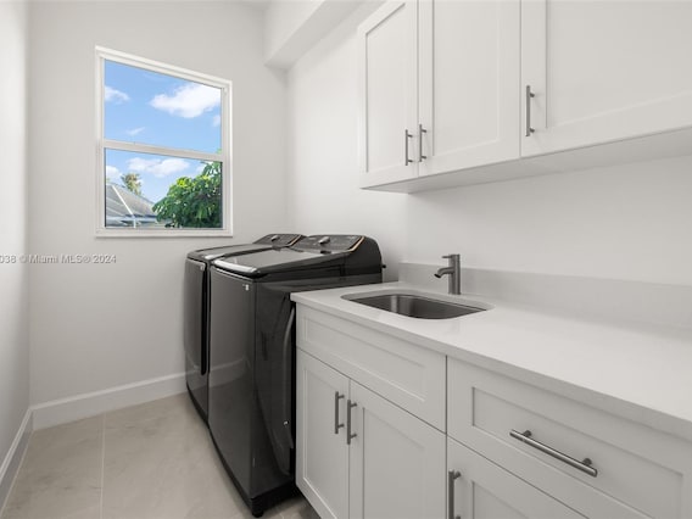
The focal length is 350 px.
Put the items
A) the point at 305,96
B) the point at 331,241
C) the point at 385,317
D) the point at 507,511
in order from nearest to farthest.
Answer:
the point at 507,511 → the point at 385,317 → the point at 331,241 → the point at 305,96

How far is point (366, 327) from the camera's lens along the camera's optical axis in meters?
1.13

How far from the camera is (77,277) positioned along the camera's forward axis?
230 centimetres

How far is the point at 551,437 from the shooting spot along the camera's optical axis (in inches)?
26.3

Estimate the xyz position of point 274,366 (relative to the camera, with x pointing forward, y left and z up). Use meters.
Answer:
(1.48, 0.30, -0.45)

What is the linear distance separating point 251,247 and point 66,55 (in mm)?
1666

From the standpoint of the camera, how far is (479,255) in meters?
1.55

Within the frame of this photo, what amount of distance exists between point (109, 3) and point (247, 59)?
0.93 m

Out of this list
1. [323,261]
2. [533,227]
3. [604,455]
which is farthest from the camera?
[323,261]

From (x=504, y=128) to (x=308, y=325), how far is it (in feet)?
3.28

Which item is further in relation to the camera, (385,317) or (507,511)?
(385,317)

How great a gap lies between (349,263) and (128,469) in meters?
1.54

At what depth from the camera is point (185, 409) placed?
95.2 inches

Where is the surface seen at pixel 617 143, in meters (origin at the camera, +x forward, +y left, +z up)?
(0.87, -0.68, 0.29)

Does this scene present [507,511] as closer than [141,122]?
Yes

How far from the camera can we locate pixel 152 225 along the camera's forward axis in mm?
2645

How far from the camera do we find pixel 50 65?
7.15 feet

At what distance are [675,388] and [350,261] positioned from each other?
4.35 feet

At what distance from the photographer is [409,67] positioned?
1381mm

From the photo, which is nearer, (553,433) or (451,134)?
(553,433)

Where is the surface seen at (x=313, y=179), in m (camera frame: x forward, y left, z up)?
(2.72, 0.25, 0.62)

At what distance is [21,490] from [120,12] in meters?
2.83

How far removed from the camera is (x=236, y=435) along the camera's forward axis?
1.56m
